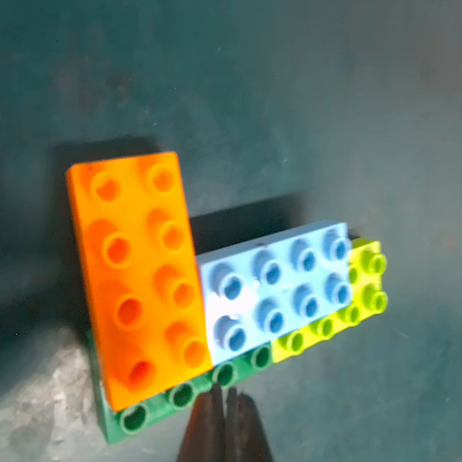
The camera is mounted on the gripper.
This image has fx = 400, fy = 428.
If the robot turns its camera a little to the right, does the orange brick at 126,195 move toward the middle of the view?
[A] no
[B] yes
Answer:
A
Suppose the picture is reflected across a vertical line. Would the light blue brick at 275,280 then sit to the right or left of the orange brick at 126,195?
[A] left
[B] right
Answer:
A
